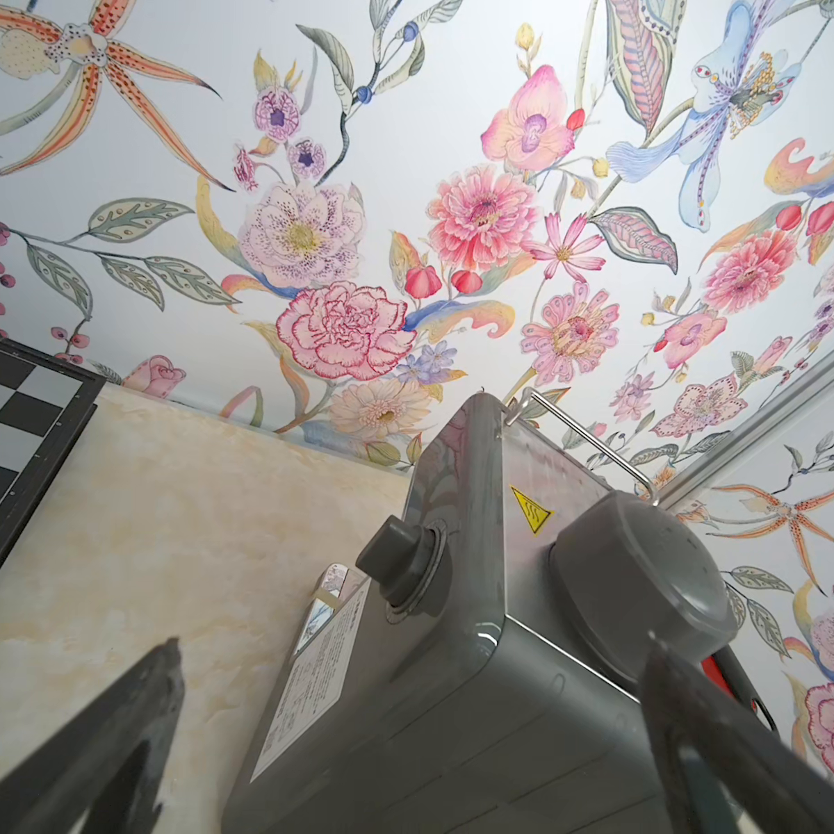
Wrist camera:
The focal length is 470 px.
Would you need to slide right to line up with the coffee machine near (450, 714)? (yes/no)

yes

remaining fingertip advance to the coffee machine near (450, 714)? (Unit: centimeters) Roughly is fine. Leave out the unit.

6

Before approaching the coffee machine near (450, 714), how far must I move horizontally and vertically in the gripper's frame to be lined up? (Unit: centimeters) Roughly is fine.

2 right / 11 down

